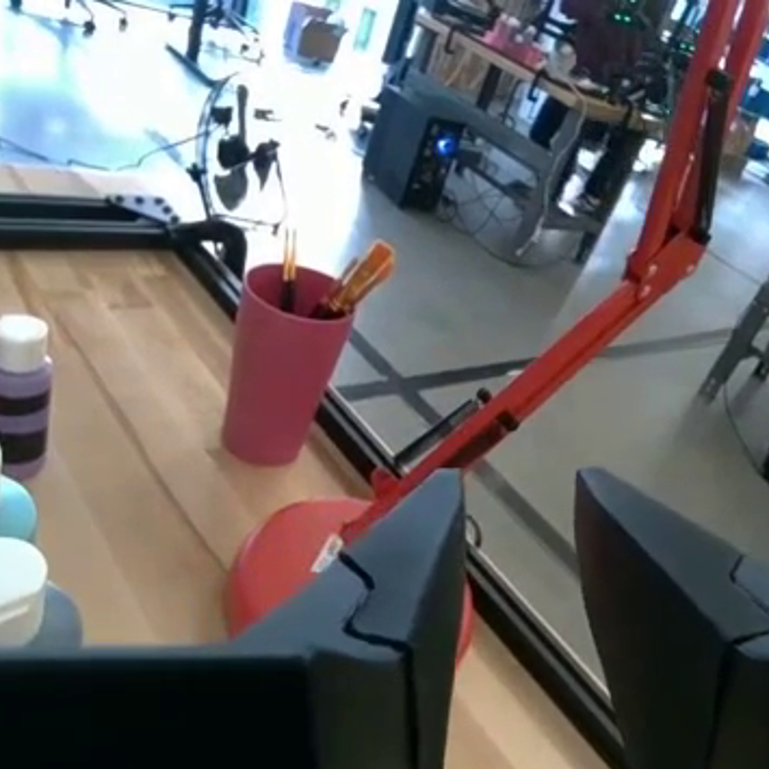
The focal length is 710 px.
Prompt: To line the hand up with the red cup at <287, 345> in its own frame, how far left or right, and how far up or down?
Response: 12.7 centimeters left and 8.0 centimeters down

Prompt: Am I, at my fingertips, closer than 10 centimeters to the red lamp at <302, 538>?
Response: Nope

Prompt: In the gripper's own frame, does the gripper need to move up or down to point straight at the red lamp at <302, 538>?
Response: Down

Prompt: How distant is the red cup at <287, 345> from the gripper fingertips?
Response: 36.7 centimeters

